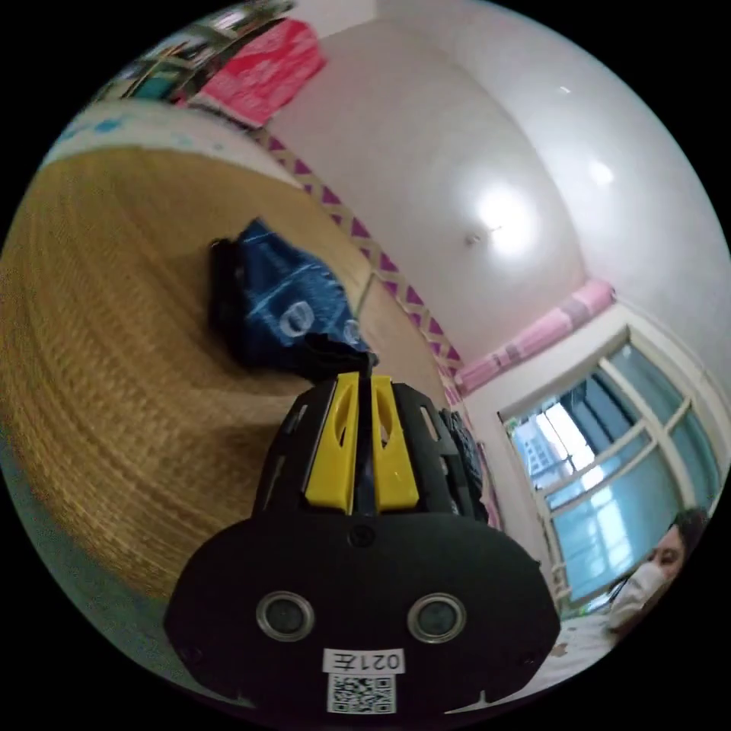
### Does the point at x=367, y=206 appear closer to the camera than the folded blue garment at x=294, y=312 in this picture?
nope

